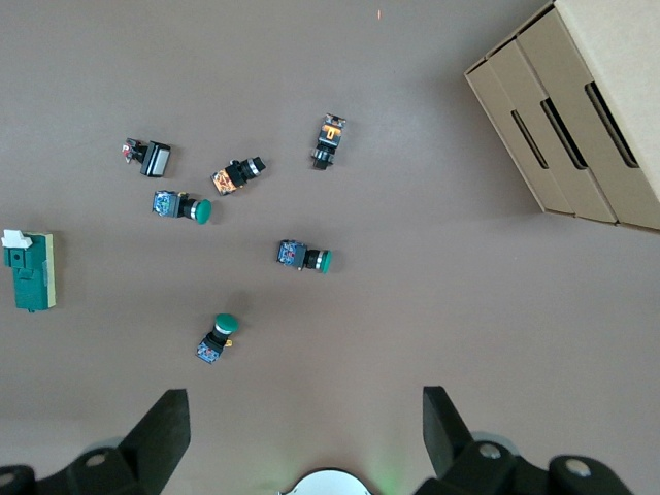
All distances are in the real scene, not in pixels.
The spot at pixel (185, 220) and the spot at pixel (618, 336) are 72 centimeters apart.
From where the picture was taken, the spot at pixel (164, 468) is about 13 centimeters away.
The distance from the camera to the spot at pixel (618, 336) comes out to 65 centimeters.
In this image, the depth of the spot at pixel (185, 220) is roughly 62 centimeters.
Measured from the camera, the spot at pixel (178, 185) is 61 centimeters away.
